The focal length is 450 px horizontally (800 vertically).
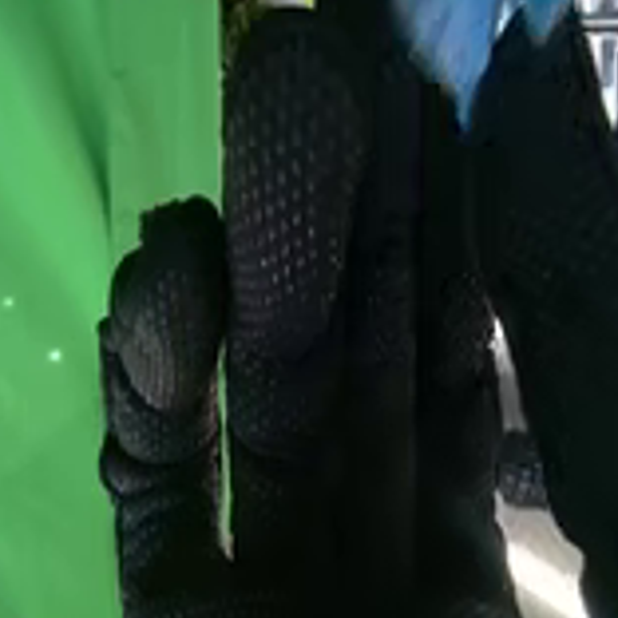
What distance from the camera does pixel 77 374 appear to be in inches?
48.25

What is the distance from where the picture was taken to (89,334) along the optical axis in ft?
4.026

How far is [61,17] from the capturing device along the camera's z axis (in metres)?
1.086

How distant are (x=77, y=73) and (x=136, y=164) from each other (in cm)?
18.6

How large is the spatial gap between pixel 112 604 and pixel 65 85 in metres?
0.892

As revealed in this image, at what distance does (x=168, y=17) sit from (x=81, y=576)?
0.952 meters

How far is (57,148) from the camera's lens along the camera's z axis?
43.77 inches

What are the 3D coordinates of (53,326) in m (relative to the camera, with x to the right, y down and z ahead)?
(-0.664, 0.027, 1.169)

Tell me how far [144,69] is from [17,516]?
75.4cm

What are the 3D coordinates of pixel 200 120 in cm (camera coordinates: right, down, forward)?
(-32.1, -31.2, 133.9)

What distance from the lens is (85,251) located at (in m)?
1.185

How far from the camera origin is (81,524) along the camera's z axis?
130.6 centimetres

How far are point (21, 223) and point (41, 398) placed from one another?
0.863 ft

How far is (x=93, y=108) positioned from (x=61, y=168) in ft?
0.376

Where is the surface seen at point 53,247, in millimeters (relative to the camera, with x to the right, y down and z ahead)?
(-645, -87, 1140)

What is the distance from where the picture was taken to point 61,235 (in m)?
1.146

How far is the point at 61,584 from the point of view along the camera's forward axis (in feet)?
4.268

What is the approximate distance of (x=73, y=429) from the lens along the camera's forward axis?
124.4 centimetres
